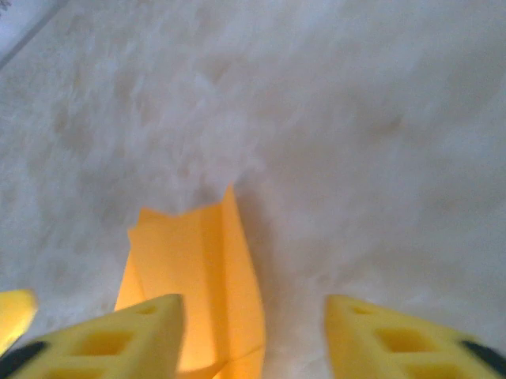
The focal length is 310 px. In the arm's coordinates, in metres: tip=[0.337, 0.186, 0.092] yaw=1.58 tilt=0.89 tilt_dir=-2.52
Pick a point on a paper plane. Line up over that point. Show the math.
Paper plane: pixel (194, 272)
Where the gripper would land: (350, 291)
Gap right in the picture ≈ -0.090 m
Gap up in the picture ≈ 0.010 m
Picture right, in the arm's axes = (cos(yaw), sin(yaw)) = (cos(1.58), sin(1.58)) = (-0.009, 1.000)
Picture up, in the arm's axes = (-sin(yaw), cos(yaw)) = (-1.000, -0.009)
Move = gap right × picture right + gap up × picture up = -0.090 × (-0.009, 1.000) + 0.010 × (-1.000, -0.009) = (-0.009, -0.090) m
Goal = tip + move = (0.337, 0.186) + (-0.009, -0.090) = (0.328, 0.096) m
Length of the move = √((-0.009)² + (-0.090)²) = 0.090 m
Lined up already (within 0.02 m)? 0.090 ≥ 0.02, so no
